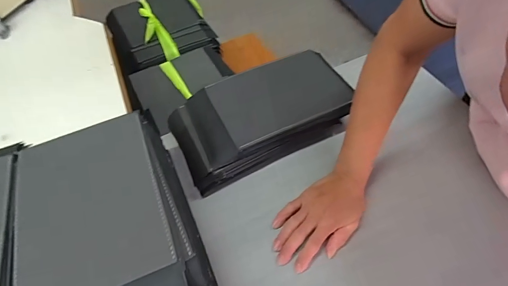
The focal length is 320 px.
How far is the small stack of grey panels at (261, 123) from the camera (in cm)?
58.7
